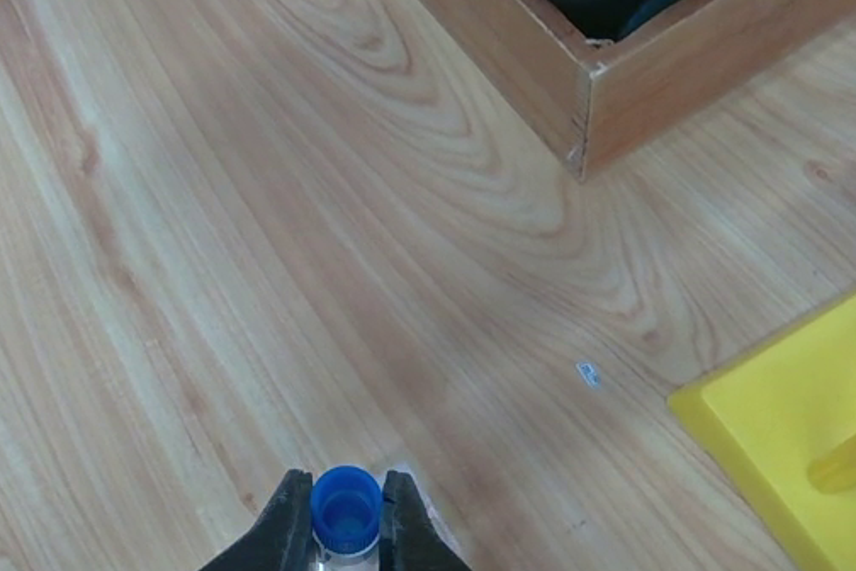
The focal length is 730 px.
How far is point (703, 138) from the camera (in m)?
0.230
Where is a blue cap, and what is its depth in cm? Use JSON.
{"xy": [347, 488], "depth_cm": 12.3}
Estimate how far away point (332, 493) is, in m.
0.123
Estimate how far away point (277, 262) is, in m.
0.245
